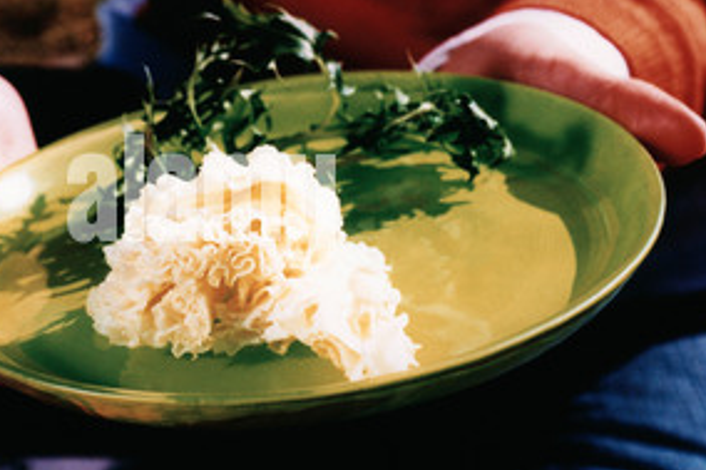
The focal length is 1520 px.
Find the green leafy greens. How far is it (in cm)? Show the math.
Location: (351, 110)
Endpoints: (152, 90), (500, 130)
Size in pixels = √((500 − 152)² + (130 − 90)²) = 350 px
Actual size ≈ 13.9 cm
Distance from the camera = focal length × actual size / size in pixels = 1520 × 13.9 / 350 = 60.4 cm
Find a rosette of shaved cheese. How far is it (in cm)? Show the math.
Location: (249, 269)
Endpoints: (110, 244), (398, 299)
Size in pixels = √((398 − 110)² + (299 − 244)²) = 293 px
Actual size ≈ 9.9 cm
Distance from the camera = focal length × actual size / size in pixels = 1520 × 9.9 / 293 = 51.4 cm
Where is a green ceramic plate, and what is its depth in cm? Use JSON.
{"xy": [403, 207], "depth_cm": 57.7}
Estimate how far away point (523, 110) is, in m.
0.599
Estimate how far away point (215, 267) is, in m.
0.512
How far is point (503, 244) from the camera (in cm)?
54.9
